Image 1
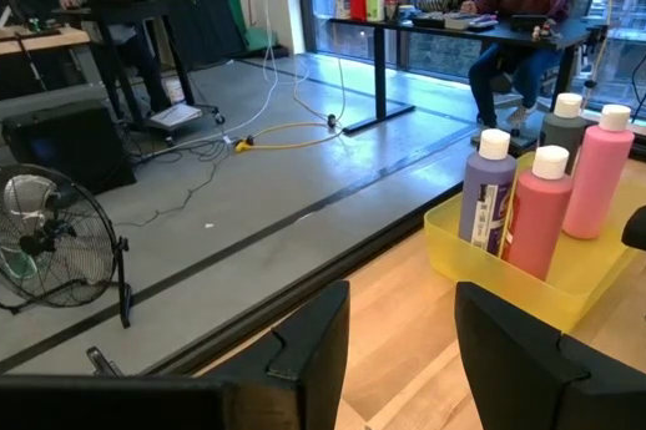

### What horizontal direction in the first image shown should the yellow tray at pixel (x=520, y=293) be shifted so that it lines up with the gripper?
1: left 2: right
1

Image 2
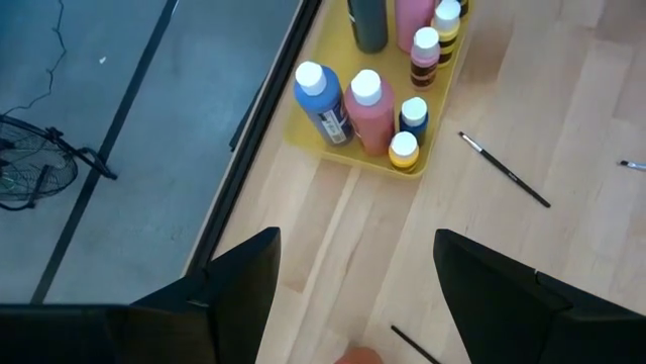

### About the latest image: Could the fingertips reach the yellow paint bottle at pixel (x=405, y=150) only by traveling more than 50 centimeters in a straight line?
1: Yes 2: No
2

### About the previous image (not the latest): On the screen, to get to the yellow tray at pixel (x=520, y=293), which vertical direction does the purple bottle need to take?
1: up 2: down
2

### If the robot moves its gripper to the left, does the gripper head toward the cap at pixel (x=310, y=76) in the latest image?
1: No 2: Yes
2

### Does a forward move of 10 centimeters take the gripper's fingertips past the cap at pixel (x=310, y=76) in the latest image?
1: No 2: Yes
1

